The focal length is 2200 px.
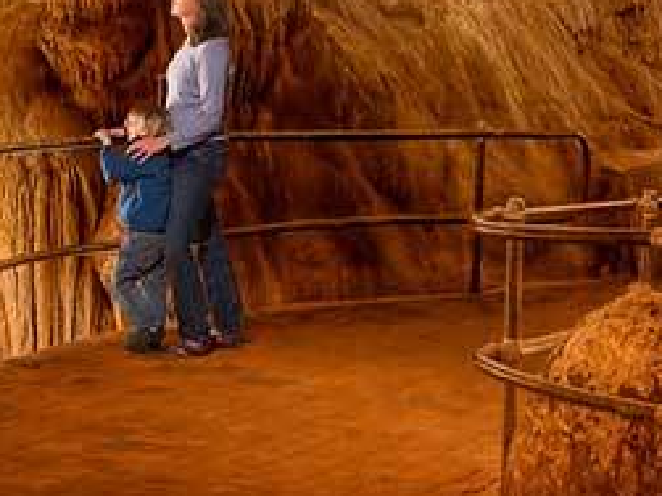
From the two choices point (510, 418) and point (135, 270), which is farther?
point (135, 270)

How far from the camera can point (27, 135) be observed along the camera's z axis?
49.9ft

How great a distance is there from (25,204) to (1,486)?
826 cm

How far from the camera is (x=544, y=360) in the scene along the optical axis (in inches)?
375

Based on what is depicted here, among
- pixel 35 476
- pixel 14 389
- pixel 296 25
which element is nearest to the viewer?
pixel 35 476

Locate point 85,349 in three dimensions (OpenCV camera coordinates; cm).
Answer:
(-109, 45, 973)

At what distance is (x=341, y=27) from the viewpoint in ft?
60.1

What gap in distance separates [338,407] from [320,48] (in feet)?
31.2

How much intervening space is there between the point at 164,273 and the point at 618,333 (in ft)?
9.34

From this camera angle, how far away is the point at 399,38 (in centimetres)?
1907

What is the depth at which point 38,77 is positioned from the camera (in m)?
15.2

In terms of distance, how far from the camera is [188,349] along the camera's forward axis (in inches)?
379

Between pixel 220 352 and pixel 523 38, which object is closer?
pixel 220 352

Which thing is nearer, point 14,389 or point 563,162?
point 14,389

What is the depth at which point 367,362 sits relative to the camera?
9678 millimetres

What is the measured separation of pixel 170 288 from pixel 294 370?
4.40 feet

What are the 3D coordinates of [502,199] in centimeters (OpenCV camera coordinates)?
(135, -39, 1755)

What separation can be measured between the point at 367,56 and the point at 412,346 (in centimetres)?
838

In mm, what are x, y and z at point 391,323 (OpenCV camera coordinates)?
(296, 371, 10986)

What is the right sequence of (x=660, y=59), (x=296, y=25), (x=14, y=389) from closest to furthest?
1. (x=14, y=389)
2. (x=296, y=25)
3. (x=660, y=59)

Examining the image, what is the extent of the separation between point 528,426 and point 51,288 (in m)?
8.49

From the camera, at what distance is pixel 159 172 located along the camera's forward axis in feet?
30.7

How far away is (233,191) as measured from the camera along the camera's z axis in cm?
1584
